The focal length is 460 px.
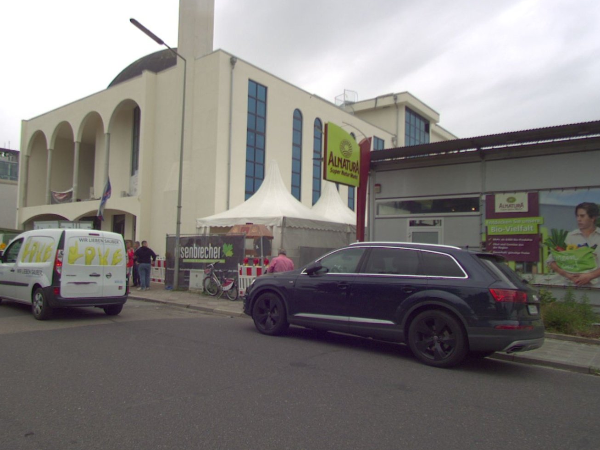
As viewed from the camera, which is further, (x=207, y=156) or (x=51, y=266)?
(x=207, y=156)

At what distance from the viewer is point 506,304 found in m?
6.17

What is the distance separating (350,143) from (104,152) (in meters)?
23.8

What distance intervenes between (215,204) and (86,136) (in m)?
20.8

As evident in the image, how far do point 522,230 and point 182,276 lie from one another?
432 inches

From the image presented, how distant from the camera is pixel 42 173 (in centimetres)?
3749

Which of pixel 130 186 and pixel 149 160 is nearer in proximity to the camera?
pixel 149 160

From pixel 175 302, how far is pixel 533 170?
1132cm

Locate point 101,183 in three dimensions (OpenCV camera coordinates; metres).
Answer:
(-14.58, -2.96, 32.11)

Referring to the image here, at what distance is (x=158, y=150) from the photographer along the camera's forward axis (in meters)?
26.4

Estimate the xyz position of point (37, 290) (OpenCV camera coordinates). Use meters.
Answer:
(-5.06, 1.22, 8.28)

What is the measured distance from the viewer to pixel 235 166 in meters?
24.6

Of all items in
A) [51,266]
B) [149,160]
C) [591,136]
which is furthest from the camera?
[149,160]

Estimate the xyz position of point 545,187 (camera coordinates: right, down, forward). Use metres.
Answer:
(7.14, -1.08, 14.49)

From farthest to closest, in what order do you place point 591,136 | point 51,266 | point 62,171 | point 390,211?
1. point 62,171
2. point 390,211
3. point 591,136
4. point 51,266

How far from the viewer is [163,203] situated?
25.8 meters

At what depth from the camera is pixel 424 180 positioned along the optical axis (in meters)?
16.5

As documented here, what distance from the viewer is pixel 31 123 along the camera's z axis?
118ft

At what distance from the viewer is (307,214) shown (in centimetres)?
2021

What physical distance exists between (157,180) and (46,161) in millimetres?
18216

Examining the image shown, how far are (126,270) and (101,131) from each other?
27.6 meters

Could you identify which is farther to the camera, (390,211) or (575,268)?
(390,211)

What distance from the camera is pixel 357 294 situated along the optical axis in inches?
280
